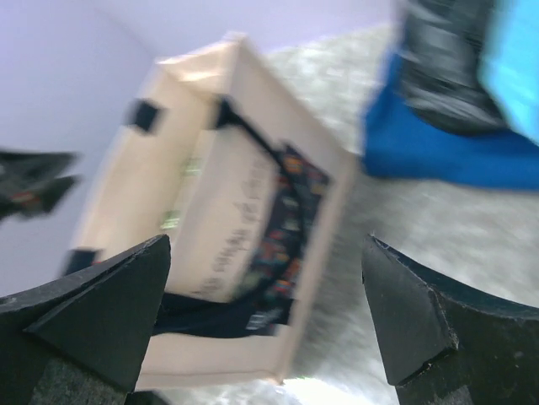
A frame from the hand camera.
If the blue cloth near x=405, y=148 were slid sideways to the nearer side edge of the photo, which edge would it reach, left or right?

right

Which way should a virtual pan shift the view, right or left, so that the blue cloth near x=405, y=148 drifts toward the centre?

right

